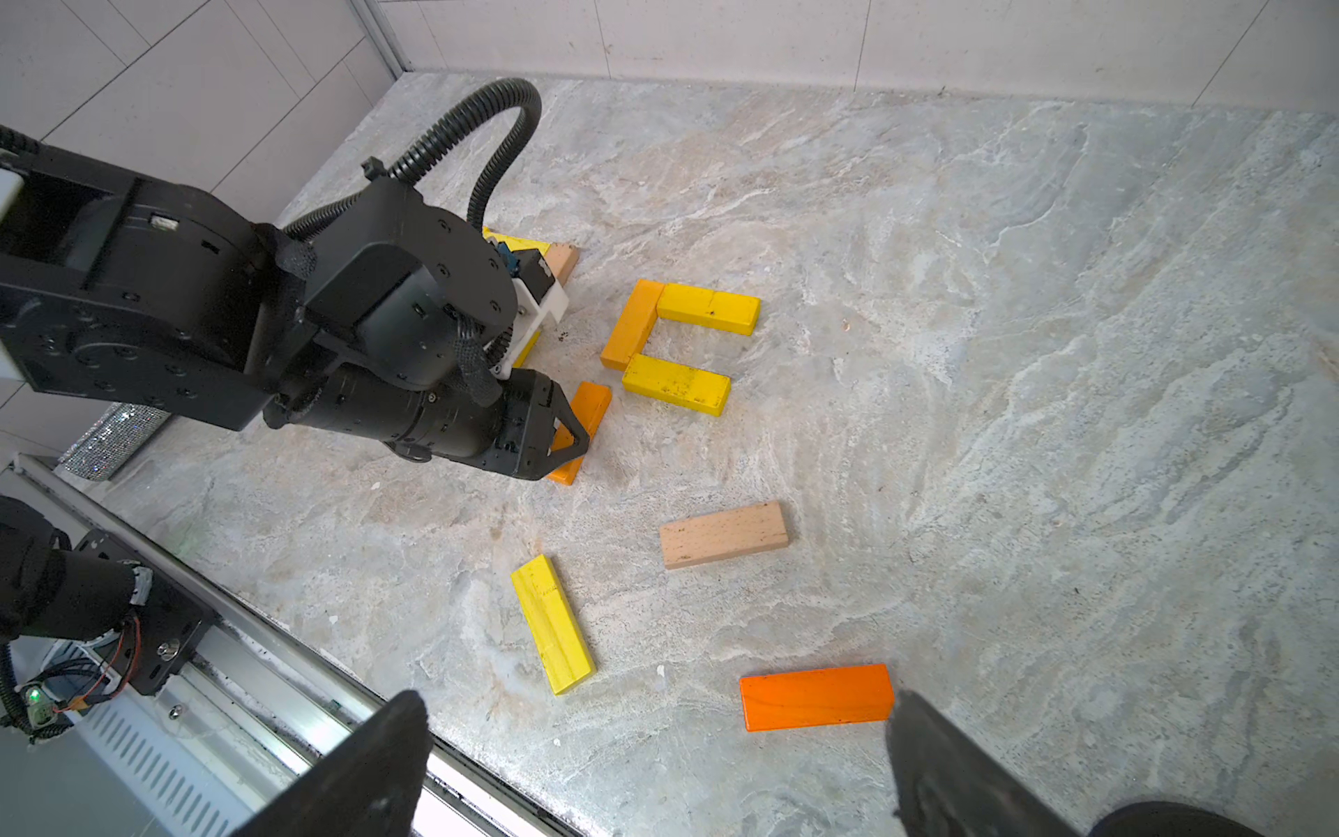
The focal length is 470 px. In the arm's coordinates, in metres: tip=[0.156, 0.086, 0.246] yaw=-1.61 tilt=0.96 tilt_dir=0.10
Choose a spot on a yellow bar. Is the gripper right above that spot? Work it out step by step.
Yellow bar: pixel (694, 306)
Spot straight below the gripper: (719, 712)
Gap right in the picture: about -0.004 m
Gap up in the picture: about 0.304 m
Picture right, in the arm's axes = (cos(yaw), sin(yaw)) = (cos(-1.61), sin(-1.61)) = (-0.039, -0.999)
Picture up, in the arm's axes = (-sin(yaw), cos(yaw)) = (0.999, -0.039)
Move = gap right * picture right + gap up * picture up = -0.004 * (-0.039, -0.999) + 0.304 * (0.999, -0.039) = (0.304, -0.008) m
Goal = tip + move = (0.156, 0.086) + (0.304, -0.008) = (0.460, 0.078) m
Distance to move = sqrt(0.304^2 + (-0.008)^2) = 0.304 m
Lined up (within 0.02 m)? 0.304 >= 0.02, so no
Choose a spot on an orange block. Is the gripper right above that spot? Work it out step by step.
Orange block: pixel (830, 695)
Spot straight below the gripper: (719, 712)
Gap right in the picture: about 0.068 m
Gap up in the picture: about 0.009 m
Picture right, in the arm's axes = (cos(yaw), sin(yaw)) = (cos(-1.61), sin(-1.61)) = (-0.039, -0.999)
Picture up, in the arm's axes = (-sin(yaw), cos(yaw)) = (0.999, -0.039)
Move = gap right * picture right + gap up * picture up = 0.068 * (-0.039, -0.999) + 0.009 * (0.999, -0.039) = (0.006, -0.068) m
Goal = tip + move = (0.156, 0.086) + (0.006, -0.068) = (0.162, 0.018) m
Distance to move = sqrt(0.006^2 + (-0.068)^2) = 0.068 m
Lined up (within 0.02 m)? 0.068 >= 0.02, so no
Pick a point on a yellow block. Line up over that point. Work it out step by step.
Yellow block: pixel (565, 655)
Spot straight below the gripper: (719, 712)
Gap right in the picture: about -0.104 m
Gap up in the picture: about 0.032 m
Picture right, in the arm's axes = (cos(yaw), sin(yaw)) = (cos(-1.61), sin(-1.61)) = (-0.039, -0.999)
Picture up, in the arm's axes = (-sin(yaw), cos(yaw)) = (0.999, -0.039)
Move = gap right * picture right + gap up * picture up = -0.104 * (-0.039, -0.999) + 0.032 * (0.999, -0.039) = (0.036, 0.103) m
Goal = tip + move = (0.156, 0.086) + (0.036, 0.103) = (0.192, 0.189) m
Distance to move = sqrt(0.036^2 + 0.103^2) = 0.109 m
Lined up before moving (within 0.02 m)? 0.109 >= 0.02, so no
